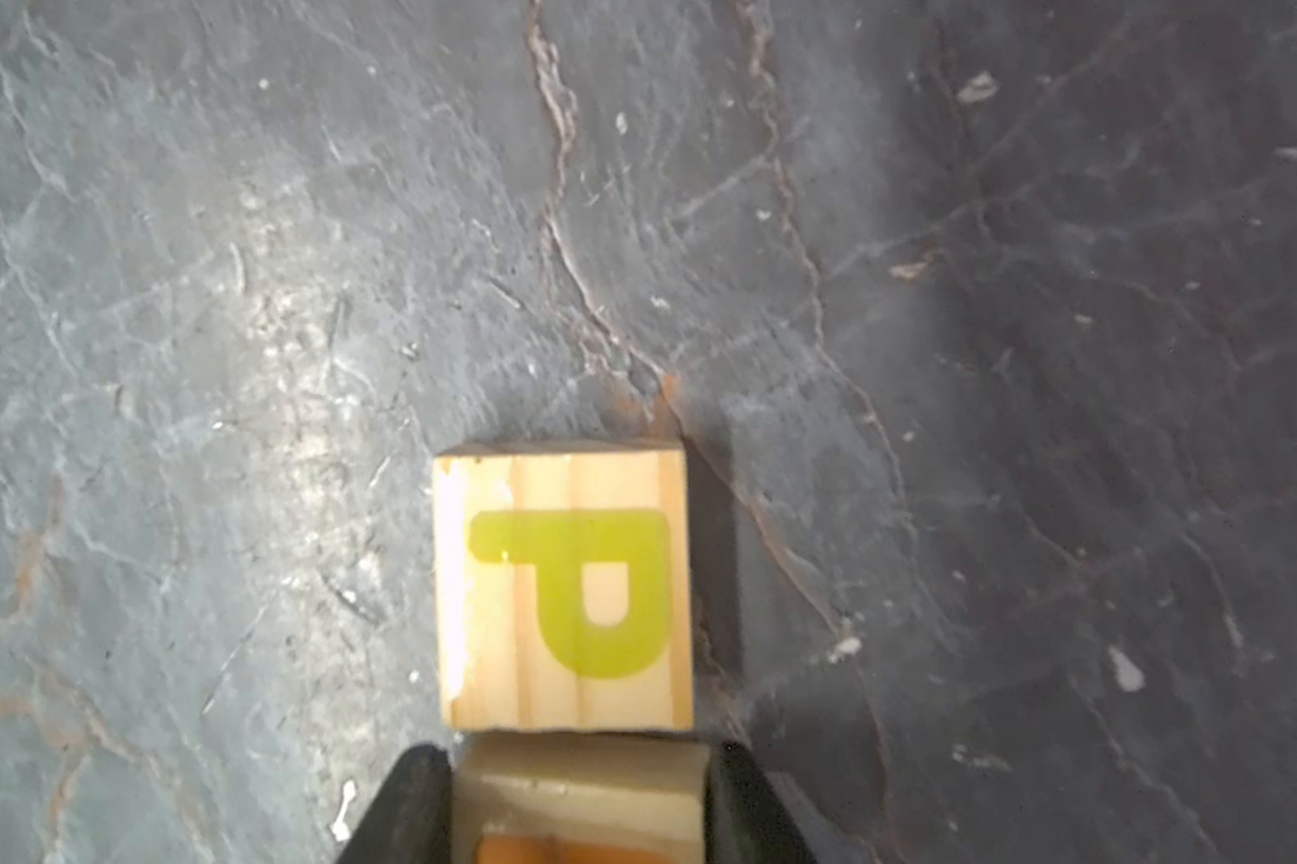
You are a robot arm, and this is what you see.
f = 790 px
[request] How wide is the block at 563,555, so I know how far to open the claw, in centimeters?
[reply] Just about 2.9 centimeters.
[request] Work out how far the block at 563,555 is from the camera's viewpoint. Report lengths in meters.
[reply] Approximately 0.091 meters.
